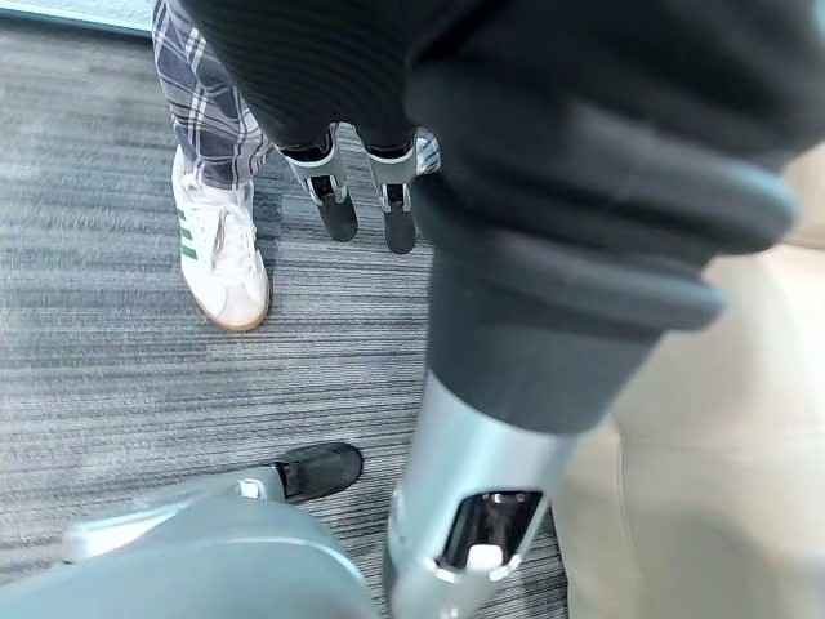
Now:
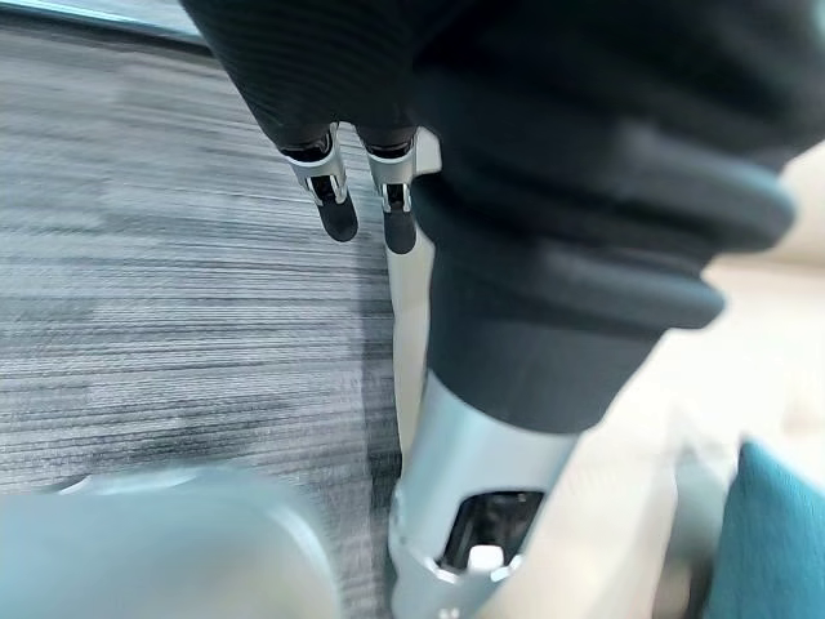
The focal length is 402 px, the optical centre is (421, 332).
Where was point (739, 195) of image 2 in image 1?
on the gripper
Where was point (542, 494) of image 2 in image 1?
on the gripper
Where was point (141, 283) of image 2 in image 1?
[330, 289]
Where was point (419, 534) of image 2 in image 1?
on the gripper
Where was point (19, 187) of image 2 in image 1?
hidden
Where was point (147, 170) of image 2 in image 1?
hidden
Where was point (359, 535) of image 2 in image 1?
hidden
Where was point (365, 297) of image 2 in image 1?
hidden
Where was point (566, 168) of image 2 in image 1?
on the gripper
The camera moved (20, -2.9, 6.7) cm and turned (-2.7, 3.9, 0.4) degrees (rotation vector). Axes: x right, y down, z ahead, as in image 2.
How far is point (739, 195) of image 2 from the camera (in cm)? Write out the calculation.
In image 1: it moves with the camera, so can't triangulate
Depth by eye ≈ 5.2 cm
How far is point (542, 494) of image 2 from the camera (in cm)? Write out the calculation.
In image 1: it moves with the camera, so can't triangulate
Depth by eye ≈ 6.8 cm
